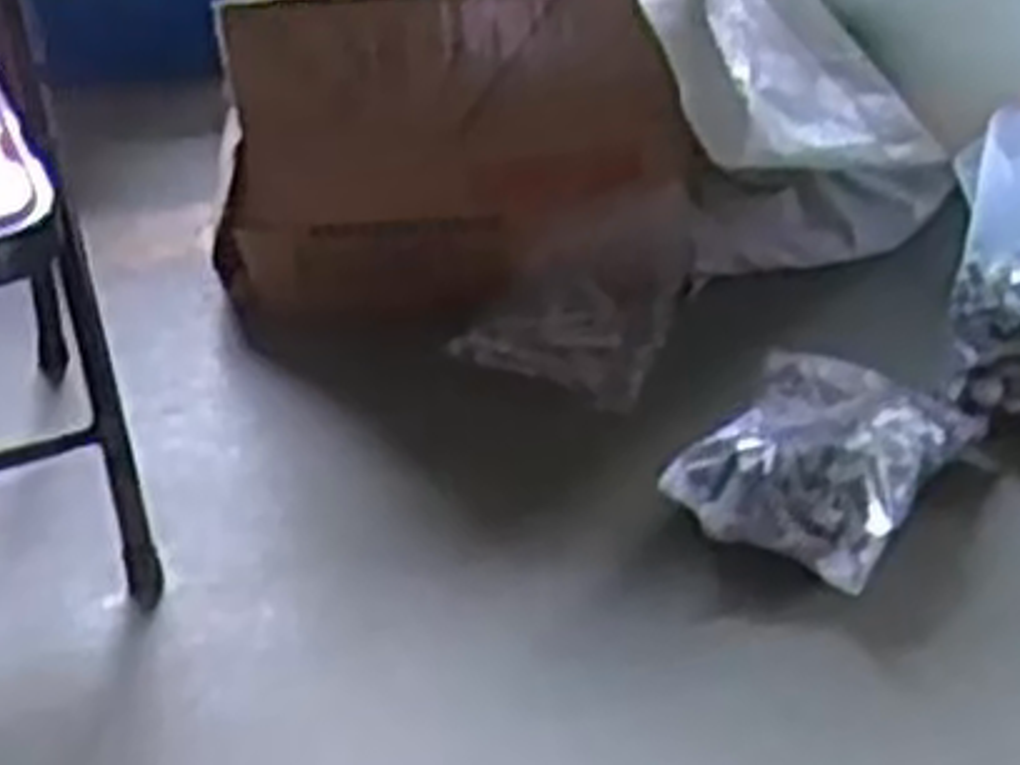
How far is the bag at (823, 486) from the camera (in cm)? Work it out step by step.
Opposite edges: (659, 490), (986, 424)
Real span ≈ 21.5 cm
Span in pixels = sqrt((986 - 659)^2 + (490 - 424)^2) = 334 px
Focal length ≈ 1810 px
Depth = focal length * real span / span in pixels = 1810 * 21.5 / 334 = 116.5 cm
